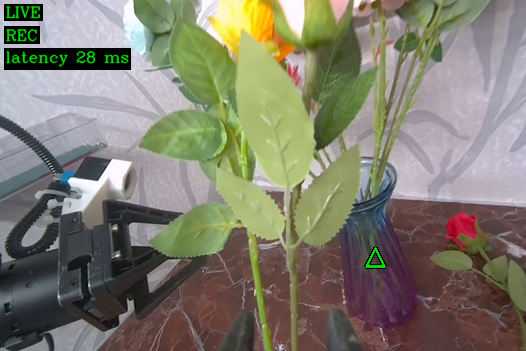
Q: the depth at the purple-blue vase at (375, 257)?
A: 346 mm
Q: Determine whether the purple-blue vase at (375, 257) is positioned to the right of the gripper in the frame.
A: yes
